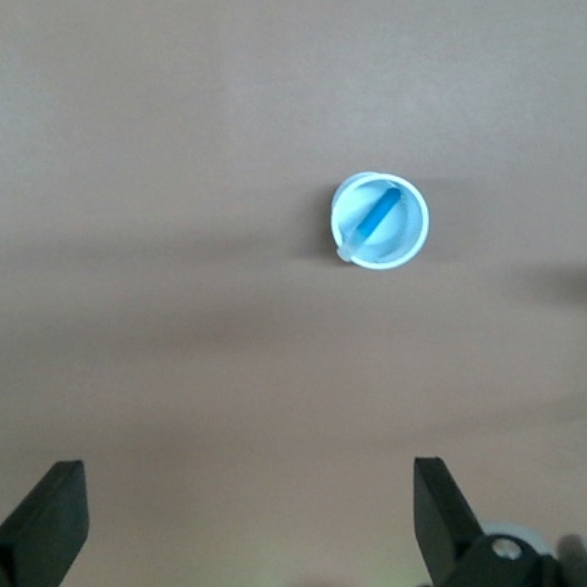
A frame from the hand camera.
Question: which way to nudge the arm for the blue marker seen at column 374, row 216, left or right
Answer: right

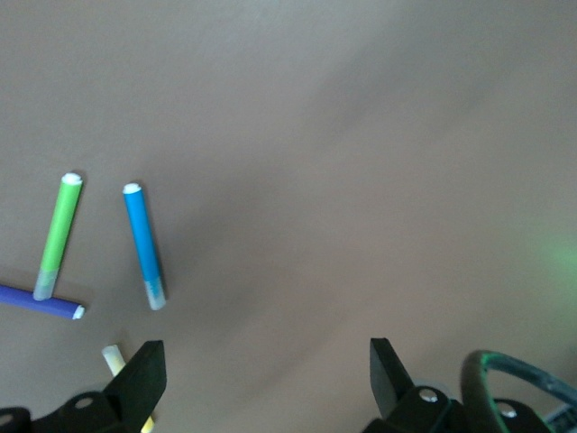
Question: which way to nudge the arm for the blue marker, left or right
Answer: left

